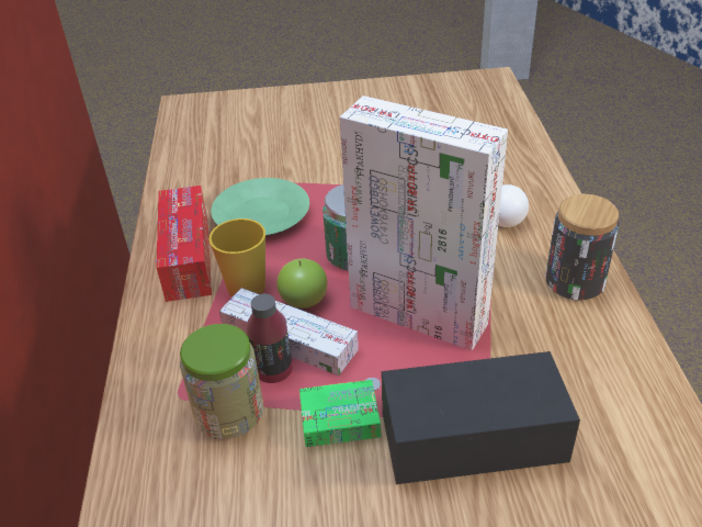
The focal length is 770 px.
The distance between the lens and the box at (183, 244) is 111.4 centimetres.
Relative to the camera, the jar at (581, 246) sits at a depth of 101.8 centimetres.
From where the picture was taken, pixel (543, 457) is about 86.8 centimetres away.
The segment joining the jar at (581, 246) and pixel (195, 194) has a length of 58.9 centimetres.
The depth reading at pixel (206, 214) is 126.4 centimetres.
